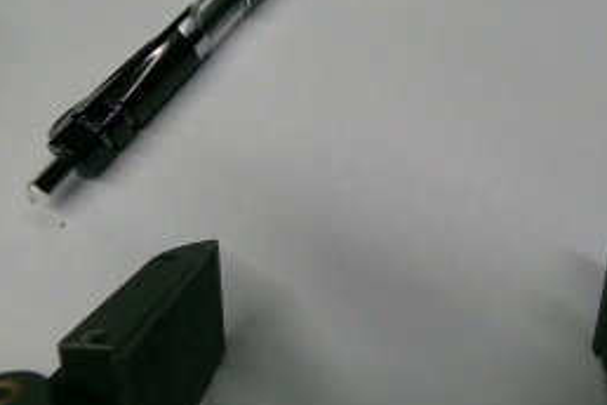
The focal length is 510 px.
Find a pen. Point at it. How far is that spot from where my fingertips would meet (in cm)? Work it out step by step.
Where the fingertips would meet: at (399, 262), depth ~ 11.2 cm
Pen: at (90, 133), depth ~ 11.8 cm
Ahead = object depth - fingertip depth = 11.8 - 11.2 = 0.6 cm
Right of the fingertips ~ -7.1 cm
Down from the fingertips ~ -3.0 cm
Distance = sqrt(ahead**2 + right**2 + down**2) = sqrt(0.6**2 + (-7.1)**2 + (-3.0)**2) = 7.7 cm
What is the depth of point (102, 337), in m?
0.059
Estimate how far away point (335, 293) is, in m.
0.109
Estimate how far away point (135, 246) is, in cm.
11.4
